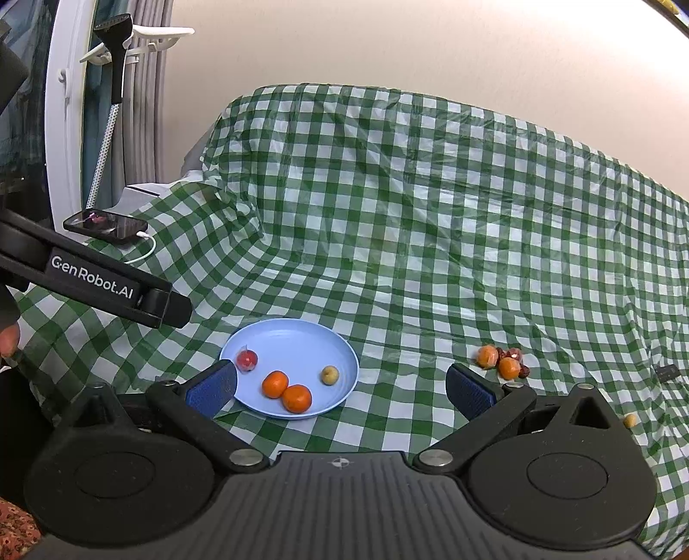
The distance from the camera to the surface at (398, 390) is 0.45 m.
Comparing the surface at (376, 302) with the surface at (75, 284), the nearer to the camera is the surface at (75, 284).
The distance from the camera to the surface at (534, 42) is 0.59 m.
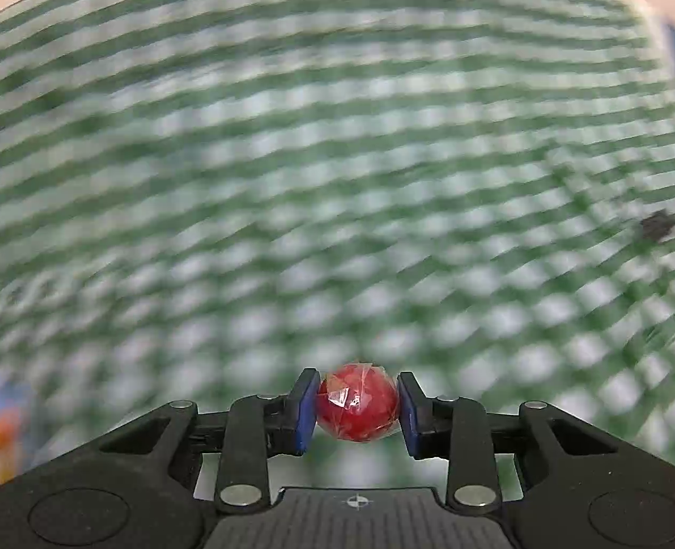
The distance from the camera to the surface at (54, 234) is 0.46 m.
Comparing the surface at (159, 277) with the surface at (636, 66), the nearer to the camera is the surface at (159, 277).
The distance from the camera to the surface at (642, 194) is 0.50 m.
